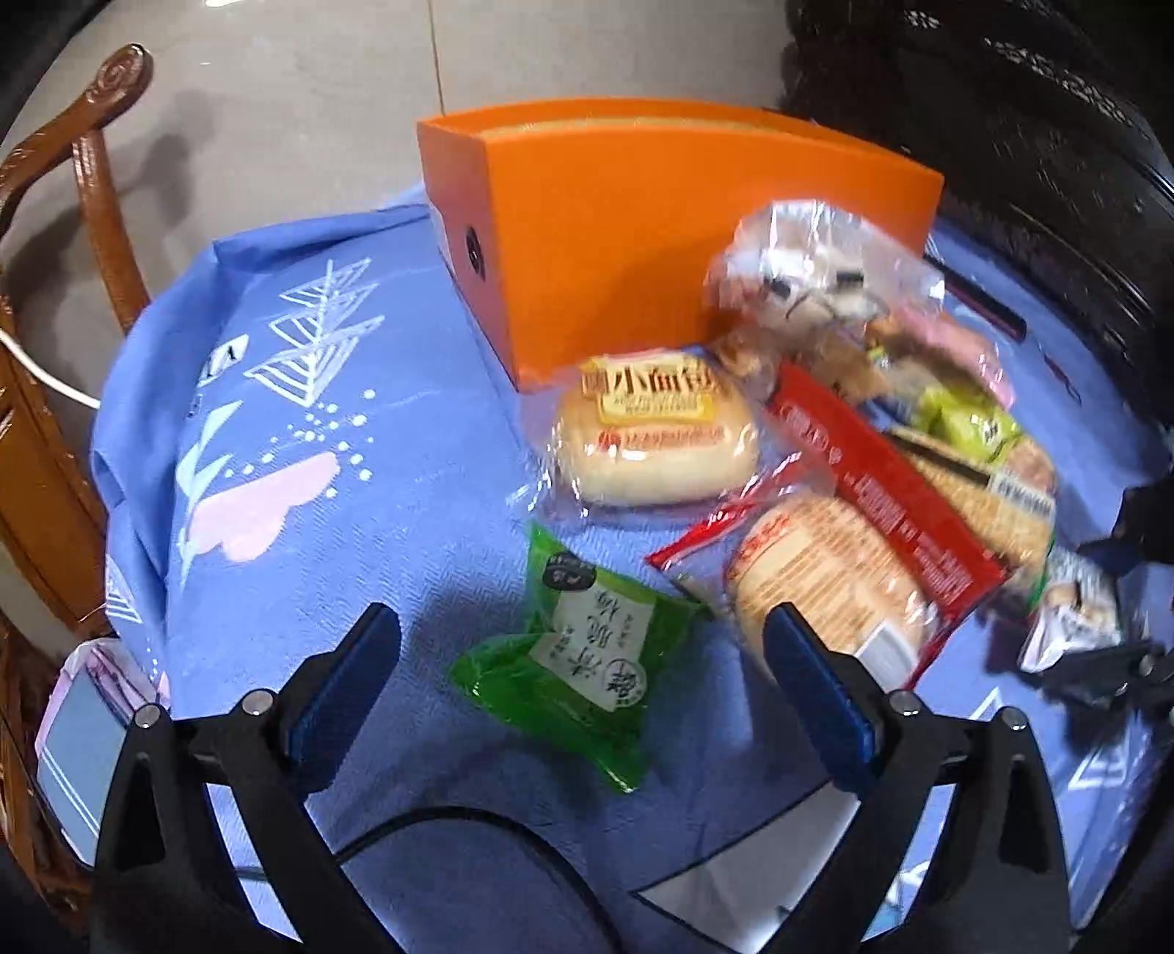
Prompt: After spinning the image half a turn, is the blue patterned cloth at (307, 445) on the right-hand side?
Response: Yes.

Prompt: Imagine wiping the image blank with a sideways stroke beginning at the right border. Does the blue patterned cloth at (307, 445) vanish ahead of the centre point?
Response: No.

